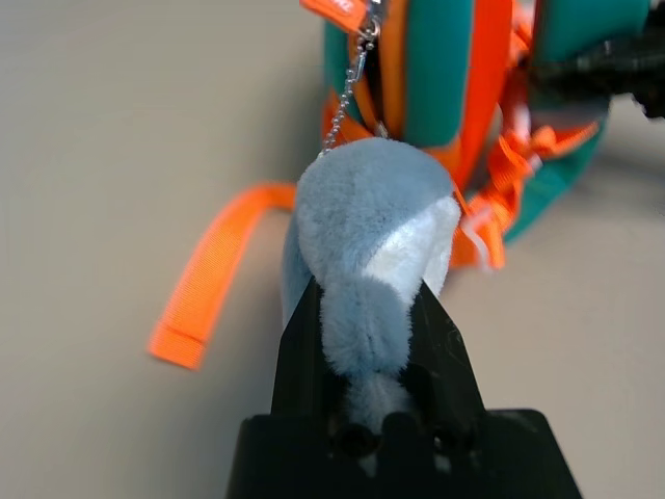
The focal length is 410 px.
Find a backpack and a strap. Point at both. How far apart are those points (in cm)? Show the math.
Backpack: at (447, 57), depth ≈ 15.8 cm
Strap: at (183, 330), depth ≈ 22.6 cm
Gap in the image plane ≈ 17.3 cm
Depth gap = 22.6 - 15.8 = 6.8 cm
Total distance = sqrt(gap in the image plane^2 + depth gap^2) = sqrt(17.3^2 + 6.8^2) = 18.6 cm
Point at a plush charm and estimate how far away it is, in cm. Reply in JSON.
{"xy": [375, 220], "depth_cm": 9.7}
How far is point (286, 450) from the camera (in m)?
0.061
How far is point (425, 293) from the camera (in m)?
0.095
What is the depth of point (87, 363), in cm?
21.1
